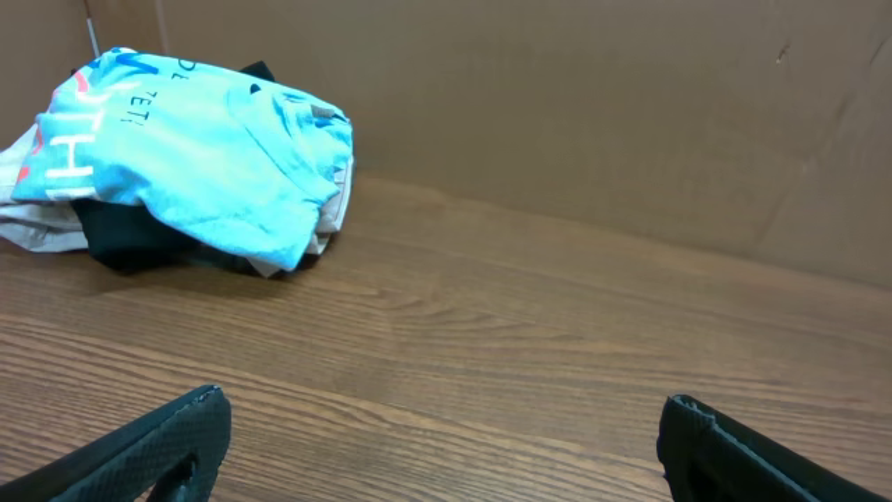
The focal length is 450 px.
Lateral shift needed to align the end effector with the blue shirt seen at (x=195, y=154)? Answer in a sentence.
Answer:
Compared with the fingertips, the blue shirt seen at (x=195, y=154) sits off to the side by 18.8 cm left.
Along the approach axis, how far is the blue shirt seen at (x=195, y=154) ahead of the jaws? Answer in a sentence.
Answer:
Projected onto the approach axis, the distance from the fingertips to the blue shirt seen at (x=195, y=154) comes to 26.3 cm.
